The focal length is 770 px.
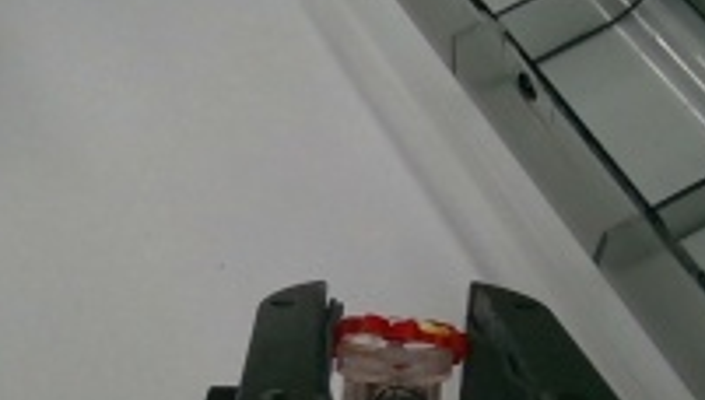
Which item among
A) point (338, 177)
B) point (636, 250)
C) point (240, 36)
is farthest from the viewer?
point (240, 36)

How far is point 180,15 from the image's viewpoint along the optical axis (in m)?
0.231

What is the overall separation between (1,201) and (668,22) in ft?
0.599

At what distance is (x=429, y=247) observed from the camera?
0.184 m

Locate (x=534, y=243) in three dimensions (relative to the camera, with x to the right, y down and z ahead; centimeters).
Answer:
(4.3, 1.1, 18.1)

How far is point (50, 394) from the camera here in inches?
6.97

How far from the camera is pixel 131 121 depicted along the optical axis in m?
0.215

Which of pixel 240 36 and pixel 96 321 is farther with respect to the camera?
pixel 240 36

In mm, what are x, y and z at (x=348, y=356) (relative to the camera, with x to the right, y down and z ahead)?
(0, 18, 87)

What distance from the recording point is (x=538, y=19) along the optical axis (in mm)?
192

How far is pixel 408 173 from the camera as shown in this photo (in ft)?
0.640

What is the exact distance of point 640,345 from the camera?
0.166 metres

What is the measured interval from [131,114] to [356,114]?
0.209ft

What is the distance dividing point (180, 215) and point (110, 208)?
0.066 ft

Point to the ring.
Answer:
[391,394]

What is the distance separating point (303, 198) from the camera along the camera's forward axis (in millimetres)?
195
